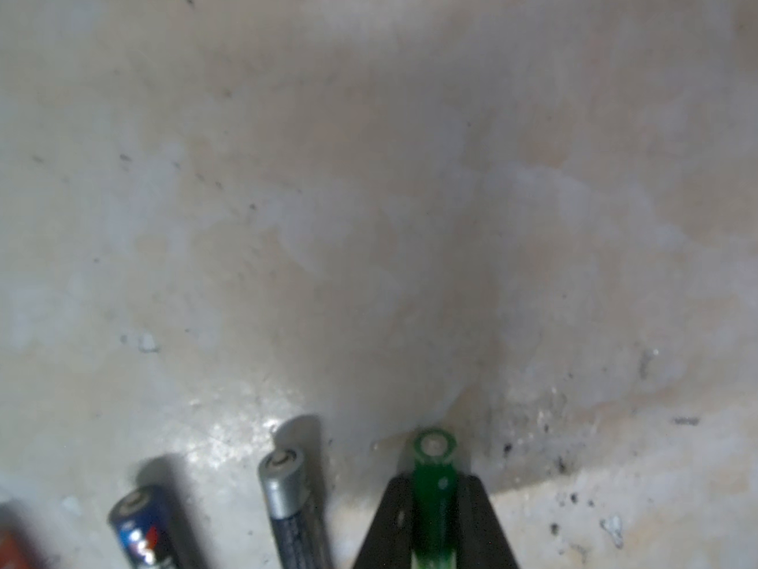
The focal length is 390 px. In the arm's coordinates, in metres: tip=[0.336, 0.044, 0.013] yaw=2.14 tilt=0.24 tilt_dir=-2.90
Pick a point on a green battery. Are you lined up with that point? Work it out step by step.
Green battery: at (431, 458)
Going straight down, the gripper lands at: (435, 504)
Offset right in the picture: about -0.002 m
Offset up in the picture: about 0.017 m
Picture right, in the arm's axes = (cos(yaw), sin(yaw)) = (cos(2.14), sin(2.14)) = (-0.539, 0.842)
Picture up, in the arm's axes = (-sin(yaw), cos(yaw)) = (-0.842, -0.539)
Move = offset right * picture right + offset up * picture up = -0.002 * (-0.539, 0.842) + 0.017 * (-0.842, -0.539) = (-0.013, -0.011) m
Target = tip + move = (0.336, 0.044) + (-0.013, -0.011) = (0.323, 0.033) m
Length of the move = sqrt((-0.013)^2 + (-0.011)^2) = 0.017 m
Lined up (within 0.02 m)? 0.017 < 0.02, so yes
